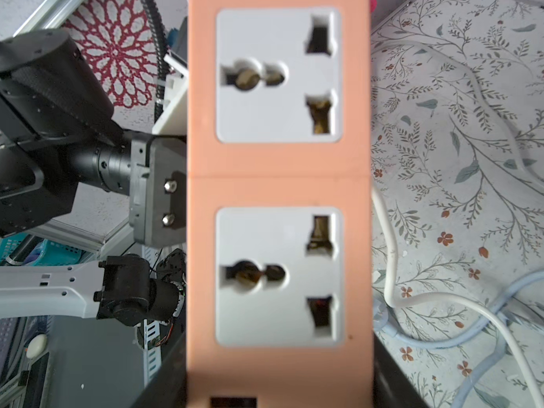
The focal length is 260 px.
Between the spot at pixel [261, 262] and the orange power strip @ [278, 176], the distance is one inch.
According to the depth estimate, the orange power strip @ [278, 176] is three inches from the camera.
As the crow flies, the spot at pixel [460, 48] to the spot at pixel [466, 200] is ten inches.
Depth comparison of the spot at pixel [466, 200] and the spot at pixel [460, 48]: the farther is the spot at pixel [460, 48].
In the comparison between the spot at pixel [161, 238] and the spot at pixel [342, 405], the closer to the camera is the spot at pixel [342, 405].
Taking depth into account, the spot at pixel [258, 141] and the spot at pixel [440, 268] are thirteen inches apart.
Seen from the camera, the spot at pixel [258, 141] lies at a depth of three inches.
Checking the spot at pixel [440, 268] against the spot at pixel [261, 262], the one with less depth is the spot at pixel [261, 262].
